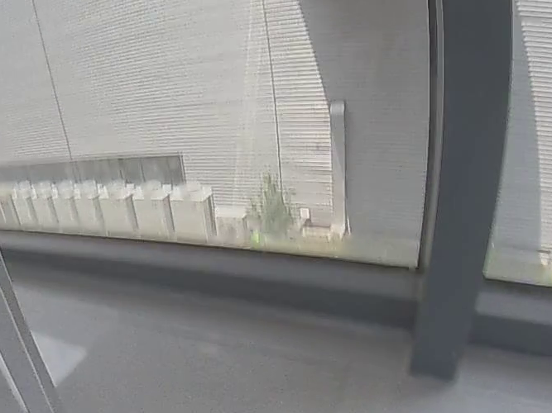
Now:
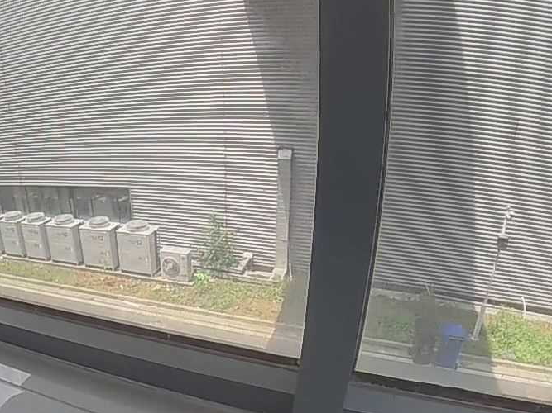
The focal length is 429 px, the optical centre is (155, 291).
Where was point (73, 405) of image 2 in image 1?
[164, 330]
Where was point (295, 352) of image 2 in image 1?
[412, 260]
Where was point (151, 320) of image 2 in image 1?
[244, 236]
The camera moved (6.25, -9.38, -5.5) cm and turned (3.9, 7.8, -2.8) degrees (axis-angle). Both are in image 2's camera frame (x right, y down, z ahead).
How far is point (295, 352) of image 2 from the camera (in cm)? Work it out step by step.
In image 1: (412, 260)
Lens distortion: too large to triangulate
Estimated depth ≈ 68.8 cm
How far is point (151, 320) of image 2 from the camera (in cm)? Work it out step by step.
In image 1: (244, 236)
Lens distortion: small
Without the rotation = (244, 236) rotated by (-3.9, -7.8, 2.8) degrees = (186, 269)
Shift in y = 269 − 320 = -51 px
Pixels from centre = 269 − 291 = -22 px
Depth = (focal length × move down − pixels from centre × move ahead) / shift = (429 × (-9.38) − (-22) × (-5.5)) / (-51) = (-4024.02 − 121) / (-51) = -4145.02 / (-51) = 81.3 cm
